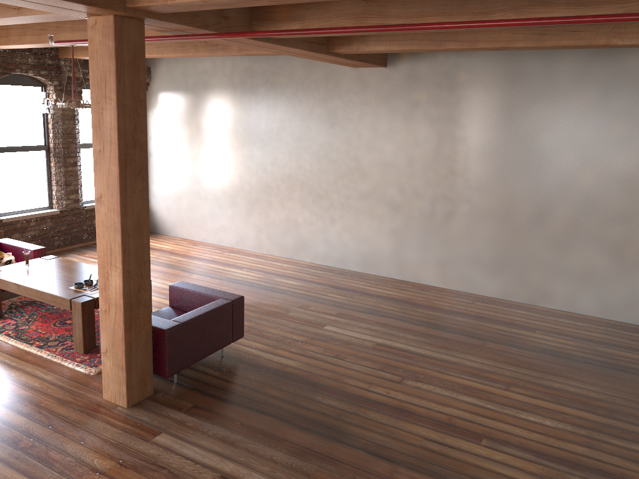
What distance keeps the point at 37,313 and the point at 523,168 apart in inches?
245

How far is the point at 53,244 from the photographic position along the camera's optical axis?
9104 millimetres

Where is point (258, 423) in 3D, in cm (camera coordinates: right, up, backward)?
(-49, -166, -439)

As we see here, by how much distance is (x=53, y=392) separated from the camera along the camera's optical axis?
15.6 feet

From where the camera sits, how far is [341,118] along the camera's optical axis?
8.37 metres

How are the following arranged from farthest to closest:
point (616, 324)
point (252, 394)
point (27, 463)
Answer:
1. point (616, 324)
2. point (252, 394)
3. point (27, 463)

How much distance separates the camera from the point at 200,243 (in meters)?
10.0

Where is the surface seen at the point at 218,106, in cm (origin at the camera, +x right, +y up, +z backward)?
(-173, 185, -950)

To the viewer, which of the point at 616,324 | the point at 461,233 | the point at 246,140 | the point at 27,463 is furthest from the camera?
the point at 246,140

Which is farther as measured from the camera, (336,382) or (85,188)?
(85,188)

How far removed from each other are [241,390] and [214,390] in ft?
0.77

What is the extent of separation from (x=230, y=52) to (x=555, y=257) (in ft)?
16.2

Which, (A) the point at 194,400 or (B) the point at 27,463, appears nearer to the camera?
(B) the point at 27,463

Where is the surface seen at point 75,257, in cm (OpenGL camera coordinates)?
(-391, -70, -884)

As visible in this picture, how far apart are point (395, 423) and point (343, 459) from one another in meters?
0.66

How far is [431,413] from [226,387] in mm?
1796

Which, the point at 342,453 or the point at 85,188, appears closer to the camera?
the point at 342,453

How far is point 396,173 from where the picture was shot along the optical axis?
805 centimetres

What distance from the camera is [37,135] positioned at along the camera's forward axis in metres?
8.85

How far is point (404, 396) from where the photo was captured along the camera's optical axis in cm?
487

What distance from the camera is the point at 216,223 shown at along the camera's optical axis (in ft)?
32.5

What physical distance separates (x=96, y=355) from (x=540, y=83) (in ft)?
19.7

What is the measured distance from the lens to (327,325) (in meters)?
6.43
